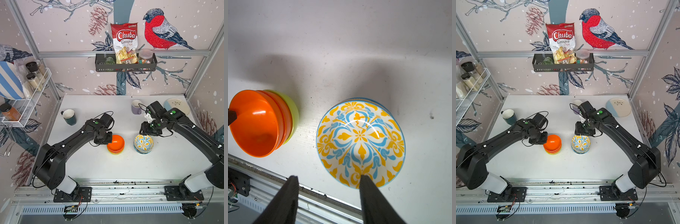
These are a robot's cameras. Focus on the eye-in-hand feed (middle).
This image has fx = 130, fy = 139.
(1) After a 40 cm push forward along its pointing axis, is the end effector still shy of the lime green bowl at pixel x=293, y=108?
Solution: No
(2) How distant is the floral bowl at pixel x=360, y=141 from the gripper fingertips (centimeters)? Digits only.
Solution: 13.4
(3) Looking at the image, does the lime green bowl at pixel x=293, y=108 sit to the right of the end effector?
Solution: No
